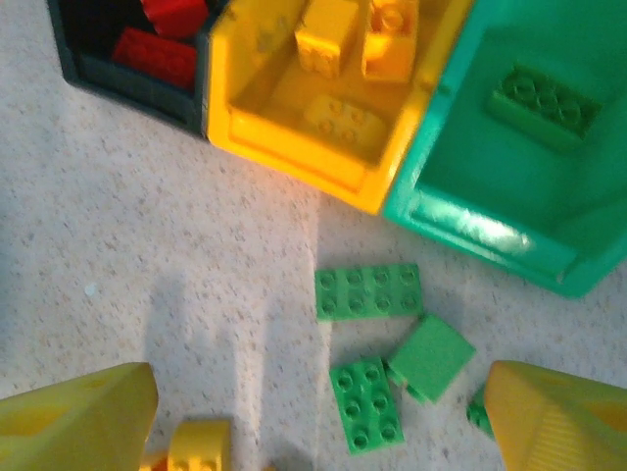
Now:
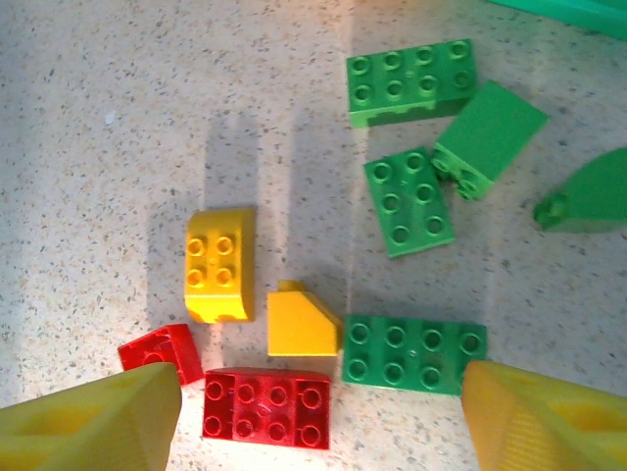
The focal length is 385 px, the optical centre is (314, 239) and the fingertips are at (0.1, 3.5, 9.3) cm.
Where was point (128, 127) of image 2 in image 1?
[109, 300]
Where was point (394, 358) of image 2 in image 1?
out of view
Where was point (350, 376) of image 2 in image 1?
out of view
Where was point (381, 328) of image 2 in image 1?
out of view
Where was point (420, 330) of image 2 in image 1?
out of view
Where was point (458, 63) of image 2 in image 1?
[407, 288]
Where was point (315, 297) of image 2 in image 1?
out of view
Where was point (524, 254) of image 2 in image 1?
[460, 444]
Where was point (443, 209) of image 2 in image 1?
[395, 417]
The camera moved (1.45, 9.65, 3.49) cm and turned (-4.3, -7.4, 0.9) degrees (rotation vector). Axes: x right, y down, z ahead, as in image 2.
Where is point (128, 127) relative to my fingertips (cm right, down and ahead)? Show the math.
Same point in image 1: (109, 300)
Lens distortion: small
Corrected for the turn = (109, 300) rotated by (4.3, 7.4, -0.9) degrees = (171, 271)
Parallax in y = 271 - 127 = 144 px
Pixels from centre = 271 - 239 = 32 px
Depth = (focal length * move down - pixels from centre * move ahead) / parallax = (385 * 9.65 - 32 * 3.49) / 144 = (3715.25 - 111.68) / 144 = 3603.57 / 144 = 25.0 cm
Right of the camera ≈ -12.3 cm
Down from the camera ≈ -7.4 cm
Offset = (right, down, depth) - fingertips = (-12.3, -7.4, 25.0) - (0.1, 3.5, 9.3) = (-12.4, -10.9, 15.7) cm
Between the fingers? no
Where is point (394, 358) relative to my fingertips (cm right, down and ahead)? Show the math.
Same point in image 1: out of view, so can't triangulate
Depth by eye ≈ 17.4 cm
Right of the camera = (x - centre x) * depth / focal length = (394 - 314) * 17.4 / 385 = 3.6 cm
Down from the camera = (y - centre y) * depth / focal length = (358 - 239) * 17.4 / 385 = 5.4 cm
Offset = (right, down, depth) - fingertips = (3.6, 5.4, 17.4) - (0.1, 3.5, 9.3) = (3.5, 1.9, 8.1) cm
Between the fingers? no
